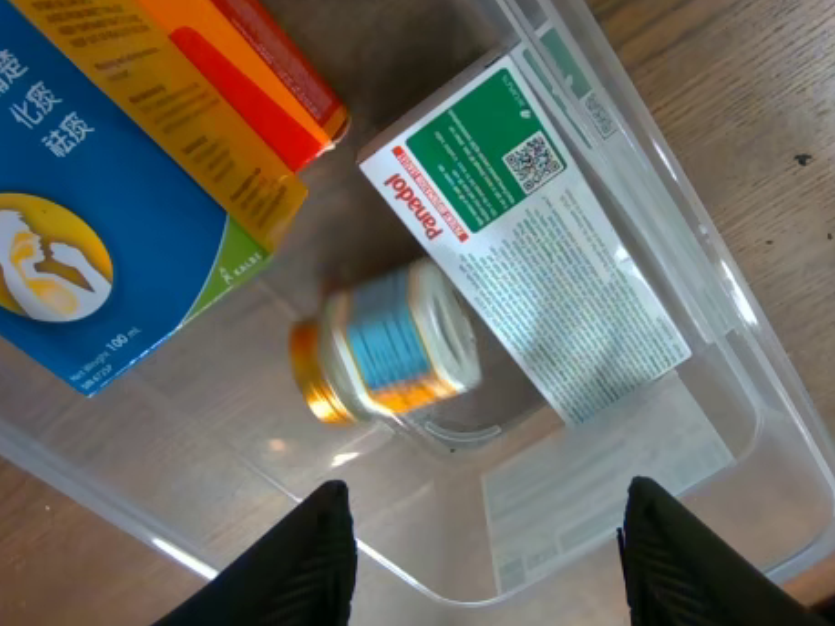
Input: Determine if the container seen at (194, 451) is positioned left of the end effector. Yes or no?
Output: yes
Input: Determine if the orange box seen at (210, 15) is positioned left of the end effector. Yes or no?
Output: yes
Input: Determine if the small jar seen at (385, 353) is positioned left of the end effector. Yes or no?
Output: yes
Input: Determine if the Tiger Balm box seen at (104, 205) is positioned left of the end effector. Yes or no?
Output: yes
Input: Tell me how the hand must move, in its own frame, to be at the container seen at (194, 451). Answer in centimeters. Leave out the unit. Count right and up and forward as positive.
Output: (-12.2, -8.9, 11.8)
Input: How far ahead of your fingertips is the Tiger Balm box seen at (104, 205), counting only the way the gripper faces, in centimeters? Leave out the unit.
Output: 3.3
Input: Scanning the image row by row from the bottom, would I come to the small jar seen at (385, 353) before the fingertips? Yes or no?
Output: no
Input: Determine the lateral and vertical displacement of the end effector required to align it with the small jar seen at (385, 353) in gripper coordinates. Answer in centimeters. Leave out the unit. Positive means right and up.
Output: (-3.3, -2.5)
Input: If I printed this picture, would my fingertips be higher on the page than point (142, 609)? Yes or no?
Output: yes
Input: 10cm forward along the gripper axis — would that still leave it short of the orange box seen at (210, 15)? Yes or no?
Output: no
